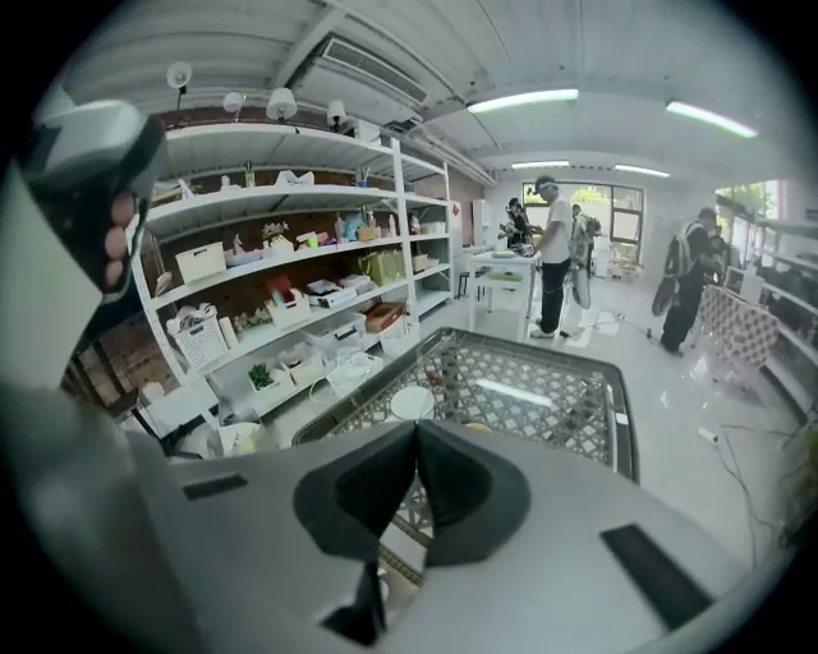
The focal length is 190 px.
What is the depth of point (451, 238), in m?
2.50
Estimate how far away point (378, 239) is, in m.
1.55
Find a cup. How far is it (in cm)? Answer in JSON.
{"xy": [412, 403], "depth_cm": 31.1}
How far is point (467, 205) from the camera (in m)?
4.21
